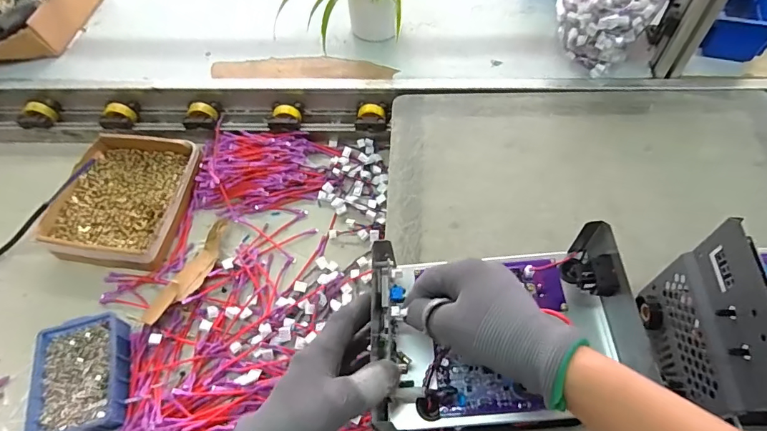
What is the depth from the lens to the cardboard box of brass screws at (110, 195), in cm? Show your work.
Edge pixels: (36, 239), (199, 147)
Real size across the view ≈ 30.5 cm
Apparent size = sqrt((199 - 36)^2 + (239 - 147)^2) = 187 px
Focal length ≈ 440 px
Depth = focal length * real size / apparent size = 440 * 30.5 / 187 = 71.8 cm
